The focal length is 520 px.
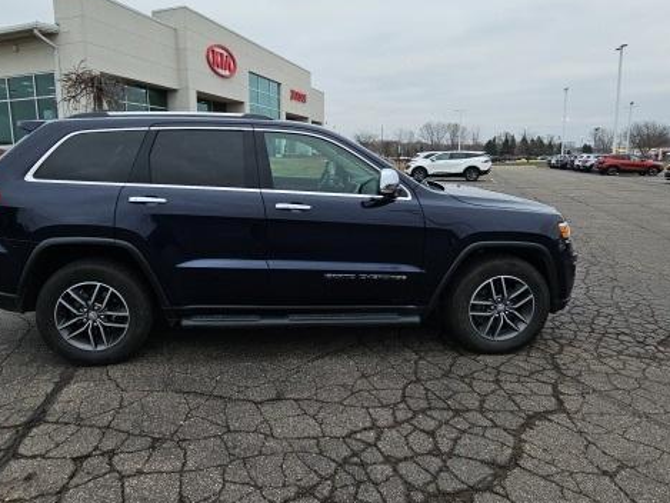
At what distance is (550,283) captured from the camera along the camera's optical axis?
13.9 ft

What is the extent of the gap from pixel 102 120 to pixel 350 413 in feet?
9.14

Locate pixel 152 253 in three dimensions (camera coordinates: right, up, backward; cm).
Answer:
(-132, -1, -360)

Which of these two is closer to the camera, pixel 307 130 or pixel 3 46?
pixel 307 130

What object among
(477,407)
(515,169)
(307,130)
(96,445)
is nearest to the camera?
(96,445)

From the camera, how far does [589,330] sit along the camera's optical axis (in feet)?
15.7

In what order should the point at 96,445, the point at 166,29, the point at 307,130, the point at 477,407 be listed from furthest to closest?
the point at 166,29, the point at 307,130, the point at 477,407, the point at 96,445

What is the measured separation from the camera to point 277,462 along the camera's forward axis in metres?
2.72

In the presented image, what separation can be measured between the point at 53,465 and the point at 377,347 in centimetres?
244

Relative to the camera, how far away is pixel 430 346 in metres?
4.27

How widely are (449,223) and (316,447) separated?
75.5 inches

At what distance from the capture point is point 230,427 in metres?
3.00

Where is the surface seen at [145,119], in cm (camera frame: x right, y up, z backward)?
(-144, 100, -378)

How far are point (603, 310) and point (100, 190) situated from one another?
15.7 feet

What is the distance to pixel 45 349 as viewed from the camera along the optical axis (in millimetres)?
4028

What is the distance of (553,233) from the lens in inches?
163

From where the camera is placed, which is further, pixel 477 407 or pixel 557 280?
pixel 557 280

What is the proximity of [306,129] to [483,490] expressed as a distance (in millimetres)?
2665

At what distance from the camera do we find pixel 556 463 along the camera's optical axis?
2.84 m

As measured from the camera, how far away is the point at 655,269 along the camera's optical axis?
7368 millimetres

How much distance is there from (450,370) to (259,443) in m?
1.61

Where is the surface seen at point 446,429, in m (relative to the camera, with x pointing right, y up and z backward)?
(0.64, -1.03, -3.10)
